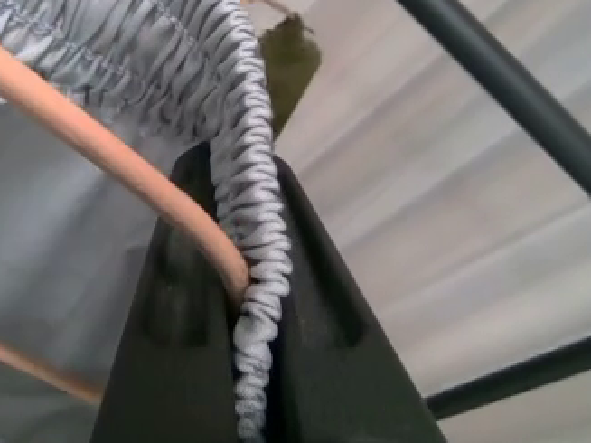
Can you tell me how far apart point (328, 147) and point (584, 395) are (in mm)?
753

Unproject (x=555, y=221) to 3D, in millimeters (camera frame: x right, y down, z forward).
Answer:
(463, -5, 1164)

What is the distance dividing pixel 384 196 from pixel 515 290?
0.322 metres

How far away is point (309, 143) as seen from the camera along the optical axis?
119.3 cm

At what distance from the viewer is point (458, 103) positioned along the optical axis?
1.077 metres

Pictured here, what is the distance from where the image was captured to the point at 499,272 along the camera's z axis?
1264mm

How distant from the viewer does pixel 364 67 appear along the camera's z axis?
108.3cm

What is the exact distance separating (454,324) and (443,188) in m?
0.356

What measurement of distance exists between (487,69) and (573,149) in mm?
76

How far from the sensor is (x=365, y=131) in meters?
1.152

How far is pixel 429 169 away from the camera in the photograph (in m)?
1.164

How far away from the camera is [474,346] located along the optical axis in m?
1.397

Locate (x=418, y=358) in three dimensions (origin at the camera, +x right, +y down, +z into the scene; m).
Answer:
(0.281, 0.318, 1.479)

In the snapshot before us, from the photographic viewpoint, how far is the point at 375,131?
114.7 centimetres

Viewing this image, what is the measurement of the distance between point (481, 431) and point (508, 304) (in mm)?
372

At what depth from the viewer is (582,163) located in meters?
0.405

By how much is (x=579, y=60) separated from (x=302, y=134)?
47.1 cm

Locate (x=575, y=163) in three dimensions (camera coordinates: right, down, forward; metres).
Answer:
(0.174, -0.038, 0.406)
